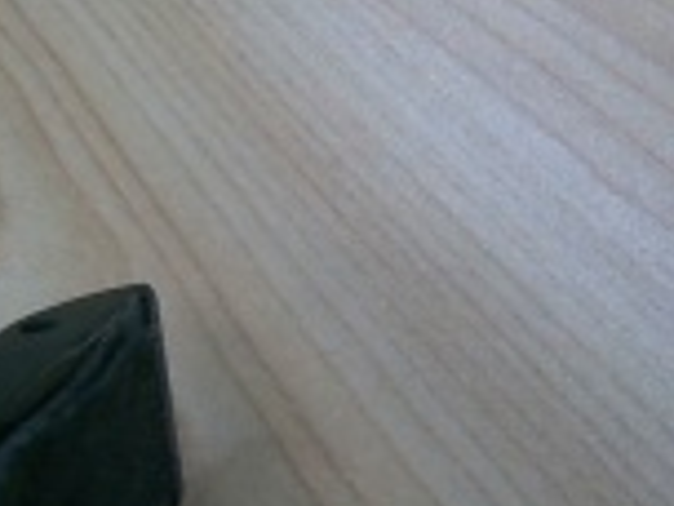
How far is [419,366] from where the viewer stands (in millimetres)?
102

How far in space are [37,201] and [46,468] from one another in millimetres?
57

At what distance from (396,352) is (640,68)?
0.046 meters

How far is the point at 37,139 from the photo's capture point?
0.124 meters

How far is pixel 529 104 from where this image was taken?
114mm

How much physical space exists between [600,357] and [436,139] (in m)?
0.033

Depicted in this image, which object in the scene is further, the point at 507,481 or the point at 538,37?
the point at 538,37

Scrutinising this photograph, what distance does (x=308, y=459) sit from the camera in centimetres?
10.0

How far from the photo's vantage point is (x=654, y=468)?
9.2 cm

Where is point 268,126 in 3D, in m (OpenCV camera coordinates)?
(-0.007, -0.015, 0.119)

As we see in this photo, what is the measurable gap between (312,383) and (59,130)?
0.151 feet

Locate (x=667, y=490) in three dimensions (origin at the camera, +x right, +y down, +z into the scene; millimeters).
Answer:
(32, 23, 90)

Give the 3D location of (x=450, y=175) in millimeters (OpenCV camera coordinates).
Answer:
(13, -9, 111)

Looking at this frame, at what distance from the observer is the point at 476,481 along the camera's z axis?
9.5 centimetres

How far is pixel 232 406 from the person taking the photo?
0.104 metres

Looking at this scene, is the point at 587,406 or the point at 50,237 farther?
the point at 50,237

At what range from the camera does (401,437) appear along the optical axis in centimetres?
9.9

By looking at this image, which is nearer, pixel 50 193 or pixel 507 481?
pixel 507 481

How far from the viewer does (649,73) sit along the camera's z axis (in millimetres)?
112
